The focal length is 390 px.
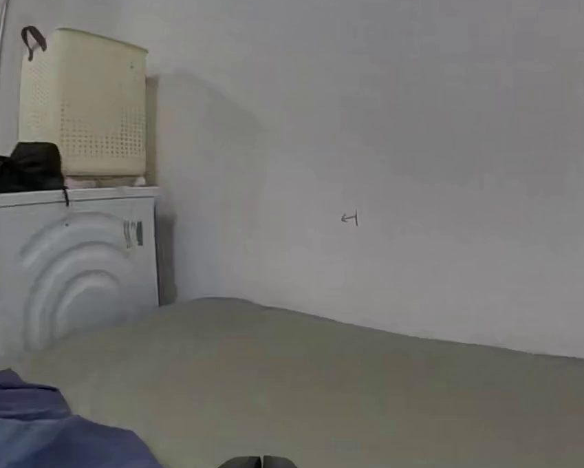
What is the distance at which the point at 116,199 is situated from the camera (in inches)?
40.90

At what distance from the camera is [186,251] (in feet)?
4.209

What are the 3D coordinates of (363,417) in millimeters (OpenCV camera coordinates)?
(103, 250, 495)

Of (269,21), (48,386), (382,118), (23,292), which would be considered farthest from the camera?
(269,21)

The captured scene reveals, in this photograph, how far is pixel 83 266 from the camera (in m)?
0.935

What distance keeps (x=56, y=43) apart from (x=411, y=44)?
95.9 cm

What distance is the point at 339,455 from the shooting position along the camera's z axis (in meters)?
0.404

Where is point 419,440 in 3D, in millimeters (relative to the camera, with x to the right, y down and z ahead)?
(169, 256, 434)

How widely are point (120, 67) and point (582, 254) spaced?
1.392m

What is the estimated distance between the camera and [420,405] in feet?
1.741

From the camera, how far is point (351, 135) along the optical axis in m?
0.993

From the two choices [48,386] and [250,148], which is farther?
[250,148]

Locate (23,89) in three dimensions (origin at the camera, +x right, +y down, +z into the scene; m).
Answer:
(-0.831, -0.493, 1.001)

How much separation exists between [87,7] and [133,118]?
844mm

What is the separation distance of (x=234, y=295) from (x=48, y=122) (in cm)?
76.9

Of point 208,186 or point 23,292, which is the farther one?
point 208,186

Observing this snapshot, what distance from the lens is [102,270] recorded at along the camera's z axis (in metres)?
0.990

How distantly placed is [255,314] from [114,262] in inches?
16.97

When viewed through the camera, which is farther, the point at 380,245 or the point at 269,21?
the point at 269,21

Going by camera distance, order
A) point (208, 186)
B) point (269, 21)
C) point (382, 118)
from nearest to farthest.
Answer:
point (382, 118), point (269, 21), point (208, 186)

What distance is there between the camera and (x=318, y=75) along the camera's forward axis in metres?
1.021

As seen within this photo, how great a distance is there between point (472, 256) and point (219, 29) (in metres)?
1.004

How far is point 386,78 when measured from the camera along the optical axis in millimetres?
936
